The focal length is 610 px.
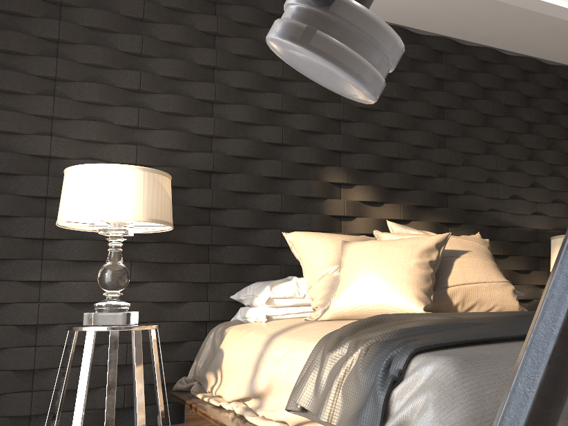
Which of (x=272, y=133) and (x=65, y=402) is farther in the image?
(x=272, y=133)

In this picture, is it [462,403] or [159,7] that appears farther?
[159,7]

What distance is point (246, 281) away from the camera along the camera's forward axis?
3365mm

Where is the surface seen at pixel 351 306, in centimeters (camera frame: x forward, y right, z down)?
(248, 28, 38)

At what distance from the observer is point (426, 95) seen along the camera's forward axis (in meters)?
3.99

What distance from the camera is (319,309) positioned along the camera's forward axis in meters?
2.69

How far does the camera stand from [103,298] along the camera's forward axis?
3.06 metres

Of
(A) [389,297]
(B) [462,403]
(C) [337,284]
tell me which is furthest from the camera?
(C) [337,284]

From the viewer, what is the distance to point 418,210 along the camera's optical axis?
384 cm

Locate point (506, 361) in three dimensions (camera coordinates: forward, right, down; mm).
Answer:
(1408, 527, 353)

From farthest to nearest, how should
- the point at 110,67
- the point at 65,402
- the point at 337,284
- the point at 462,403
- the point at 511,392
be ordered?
the point at 110,67 → the point at 65,402 → the point at 337,284 → the point at 462,403 → the point at 511,392

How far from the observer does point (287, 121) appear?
3.58 meters

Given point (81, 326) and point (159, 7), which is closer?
point (81, 326)

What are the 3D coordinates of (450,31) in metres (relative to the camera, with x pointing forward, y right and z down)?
(4.01, 1.13, -1.23)

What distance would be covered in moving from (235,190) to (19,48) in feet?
4.11

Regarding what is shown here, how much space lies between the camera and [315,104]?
3.67 m

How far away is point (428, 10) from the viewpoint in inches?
147

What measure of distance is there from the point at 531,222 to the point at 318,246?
2032mm

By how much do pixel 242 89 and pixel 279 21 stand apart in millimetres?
3268

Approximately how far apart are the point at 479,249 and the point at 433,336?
1.31 m

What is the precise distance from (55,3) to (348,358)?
248cm

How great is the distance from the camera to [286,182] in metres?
3.53

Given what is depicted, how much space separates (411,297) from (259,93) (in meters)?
1.68
